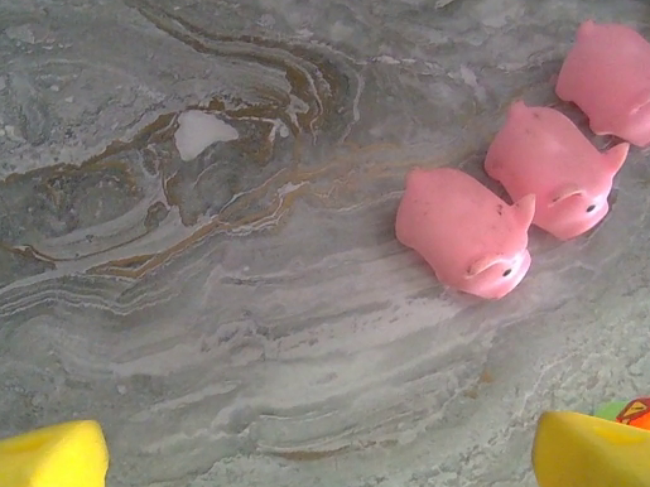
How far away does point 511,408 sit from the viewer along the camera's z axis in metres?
0.162

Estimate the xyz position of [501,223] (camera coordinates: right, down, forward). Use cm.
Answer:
(5.3, -0.6, 15.1)

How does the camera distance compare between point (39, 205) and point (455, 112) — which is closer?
point (39, 205)

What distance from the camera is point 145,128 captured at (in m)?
0.173

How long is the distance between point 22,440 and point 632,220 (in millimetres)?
202

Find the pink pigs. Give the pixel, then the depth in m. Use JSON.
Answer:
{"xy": [555, 169], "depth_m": 0.160}

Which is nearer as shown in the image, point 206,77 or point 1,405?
point 1,405

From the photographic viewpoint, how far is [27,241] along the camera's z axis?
0.513 feet

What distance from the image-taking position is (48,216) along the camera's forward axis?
6.28 inches

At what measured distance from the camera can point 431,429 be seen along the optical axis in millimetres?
156

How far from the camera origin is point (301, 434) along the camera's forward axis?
0.151 meters

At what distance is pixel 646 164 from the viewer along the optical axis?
0.195 meters

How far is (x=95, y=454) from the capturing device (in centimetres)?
8.8

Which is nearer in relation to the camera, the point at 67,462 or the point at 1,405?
the point at 67,462

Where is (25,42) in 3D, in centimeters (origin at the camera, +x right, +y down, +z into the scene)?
(-10.8, -7.3, 17.6)

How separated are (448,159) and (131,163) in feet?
0.370

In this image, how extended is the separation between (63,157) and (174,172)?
0.124 feet

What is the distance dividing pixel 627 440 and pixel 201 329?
0.117 m
